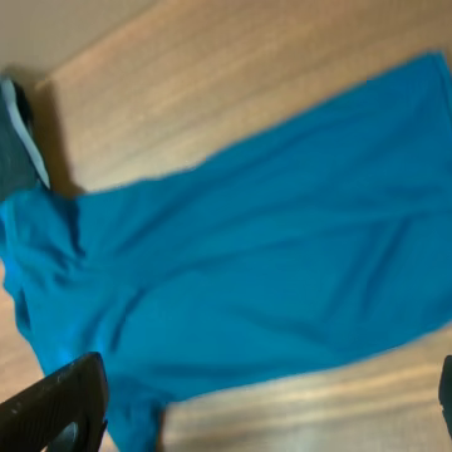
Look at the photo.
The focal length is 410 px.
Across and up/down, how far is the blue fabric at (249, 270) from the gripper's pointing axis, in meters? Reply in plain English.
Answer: The sideways and vertical offset from the gripper's axis to the blue fabric at (249, 270) is 0.044 m left and 0.195 m down.
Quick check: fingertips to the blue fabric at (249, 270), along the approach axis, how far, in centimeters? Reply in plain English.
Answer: The axial distance from the jaws to the blue fabric at (249, 270) is 37.3 cm.
